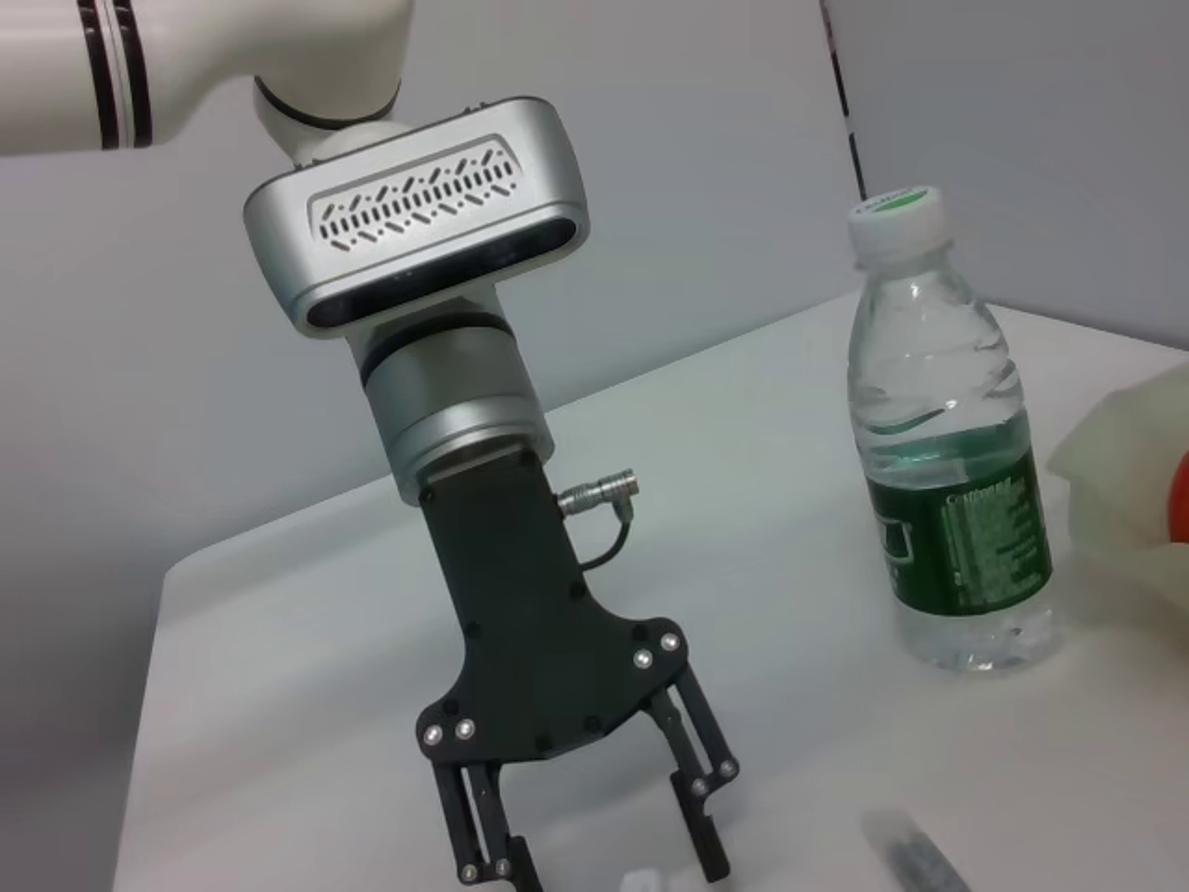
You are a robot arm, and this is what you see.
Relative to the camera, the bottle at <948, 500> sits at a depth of 39.3 cm.
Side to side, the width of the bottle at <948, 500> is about 5.9 cm.
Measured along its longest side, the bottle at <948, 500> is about 17.9 cm.
